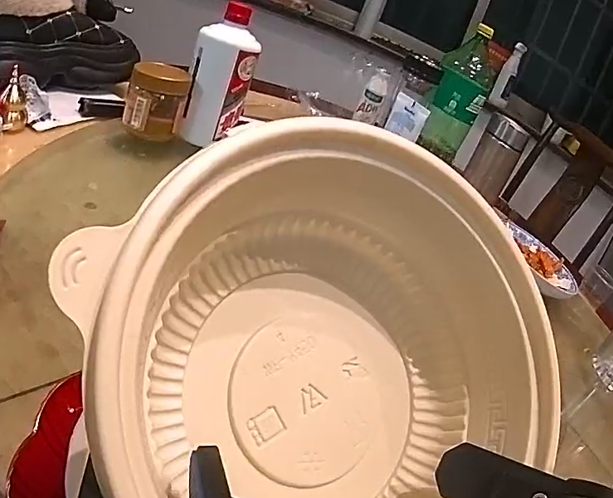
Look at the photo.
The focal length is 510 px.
Q: Which one is farther, camera-wise: point (560, 217) or the cream disposable bowl at (324, 385)?
A: point (560, 217)
Q: Point (485, 73) closer than point (127, 129)? (Y/N)
A: N
Q: From the camera's point of view, which is nearer: the peanut butter jar or point (209, 393)?
A: point (209, 393)
Q: Where along the depth axis is point (415, 428), counting from the camera? Report lengths in inches.
A: 6.7 inches
Q: Is point (189, 344) nearer to the camera than the white liquor bottle, or the other way round?
A: point (189, 344)
